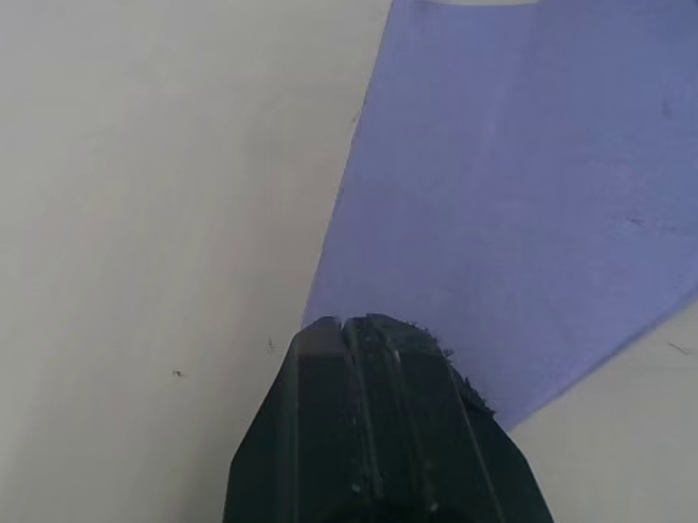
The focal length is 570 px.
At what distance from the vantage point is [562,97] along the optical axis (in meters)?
0.120

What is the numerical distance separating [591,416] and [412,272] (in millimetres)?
37

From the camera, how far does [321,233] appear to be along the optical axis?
112mm

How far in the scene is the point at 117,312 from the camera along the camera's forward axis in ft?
0.348

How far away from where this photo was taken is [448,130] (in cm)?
12.1

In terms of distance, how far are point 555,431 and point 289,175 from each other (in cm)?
7.2

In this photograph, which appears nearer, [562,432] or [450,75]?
[562,432]

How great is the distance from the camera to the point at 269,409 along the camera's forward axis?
6.9 centimetres

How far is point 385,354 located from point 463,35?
0.309ft

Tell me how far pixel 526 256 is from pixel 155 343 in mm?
69

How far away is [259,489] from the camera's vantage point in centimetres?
5.9

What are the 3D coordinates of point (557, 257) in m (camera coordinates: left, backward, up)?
(-0.036, -0.101, 0.001)

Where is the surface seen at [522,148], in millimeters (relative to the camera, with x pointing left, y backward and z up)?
(-34, -115, 22)

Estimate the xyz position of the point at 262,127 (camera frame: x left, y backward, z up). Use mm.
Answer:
(20, -131, 31)

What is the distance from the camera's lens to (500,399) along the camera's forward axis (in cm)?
8.9

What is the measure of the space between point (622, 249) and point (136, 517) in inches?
3.60

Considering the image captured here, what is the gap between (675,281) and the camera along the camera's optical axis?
0.097 metres

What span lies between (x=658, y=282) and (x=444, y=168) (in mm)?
43

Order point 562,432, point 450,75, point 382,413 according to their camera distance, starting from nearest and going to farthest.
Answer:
1. point 382,413
2. point 562,432
3. point 450,75

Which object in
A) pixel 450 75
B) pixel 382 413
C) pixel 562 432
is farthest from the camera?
pixel 450 75

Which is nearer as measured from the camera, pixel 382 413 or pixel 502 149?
pixel 382 413

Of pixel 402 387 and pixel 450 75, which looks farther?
pixel 450 75

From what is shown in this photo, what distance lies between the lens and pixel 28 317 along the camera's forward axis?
0.107 metres
